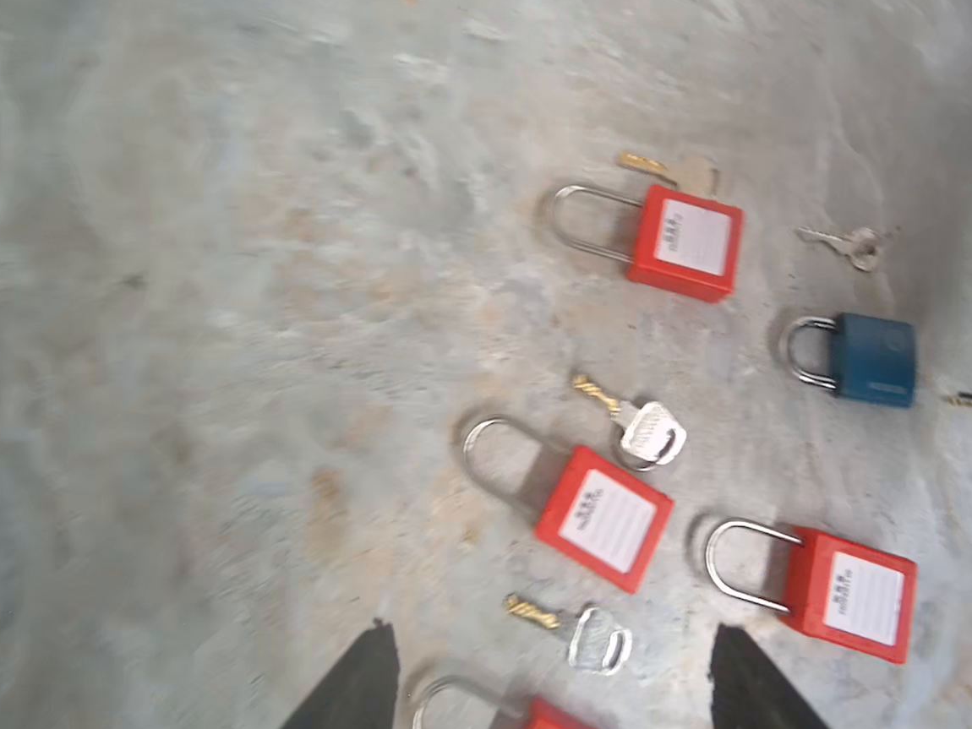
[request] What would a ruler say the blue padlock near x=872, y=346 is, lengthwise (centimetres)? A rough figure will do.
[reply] 6cm
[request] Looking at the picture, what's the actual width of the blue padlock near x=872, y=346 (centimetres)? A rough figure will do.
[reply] 4cm
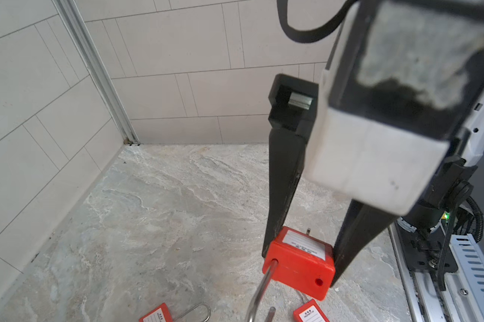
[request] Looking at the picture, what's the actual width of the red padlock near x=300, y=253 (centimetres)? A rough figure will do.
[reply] 4cm
